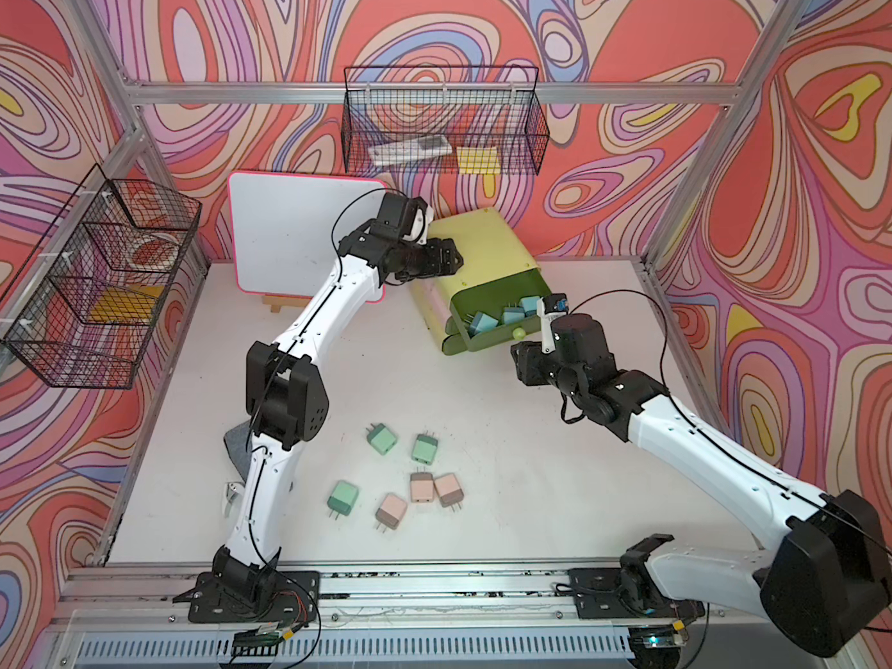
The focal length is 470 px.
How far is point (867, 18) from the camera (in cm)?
67.9
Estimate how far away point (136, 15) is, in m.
0.82
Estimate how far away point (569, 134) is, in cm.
100.5
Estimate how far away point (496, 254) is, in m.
0.95
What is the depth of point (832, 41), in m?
0.74
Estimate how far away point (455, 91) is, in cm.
88.6
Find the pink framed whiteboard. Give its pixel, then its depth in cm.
(286, 231), 104.1 cm
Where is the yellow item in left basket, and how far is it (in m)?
(113, 304), 0.727 m
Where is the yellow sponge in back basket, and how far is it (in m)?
(486, 159), 0.928 m
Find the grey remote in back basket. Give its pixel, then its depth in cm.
(410, 149), 90.5 cm
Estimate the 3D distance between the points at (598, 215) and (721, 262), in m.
0.29
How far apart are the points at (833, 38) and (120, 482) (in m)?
1.45
